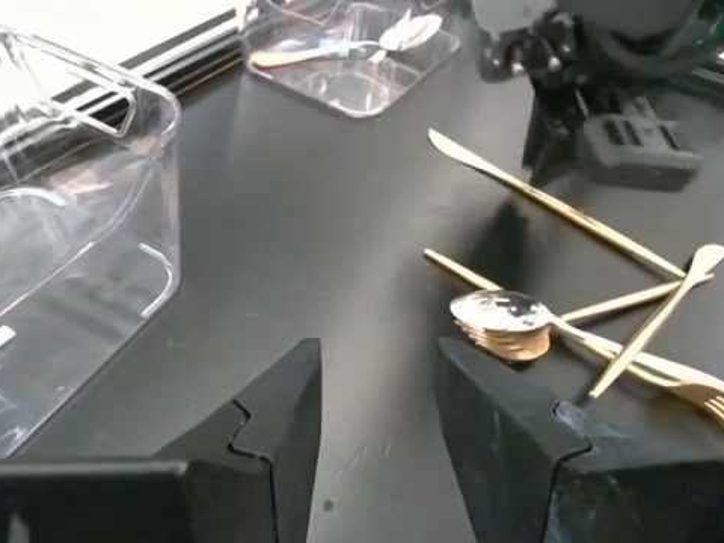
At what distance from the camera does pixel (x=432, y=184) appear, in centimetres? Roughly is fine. Roughly 38 centimetres.
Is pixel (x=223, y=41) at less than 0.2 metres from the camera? nope
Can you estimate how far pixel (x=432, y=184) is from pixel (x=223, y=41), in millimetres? About 242 millimetres.
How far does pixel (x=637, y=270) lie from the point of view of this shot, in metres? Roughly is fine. Roughly 0.35 metres from the viewpoint.
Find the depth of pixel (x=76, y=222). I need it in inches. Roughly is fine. Around 12 inches.
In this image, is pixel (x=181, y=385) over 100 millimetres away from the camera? yep
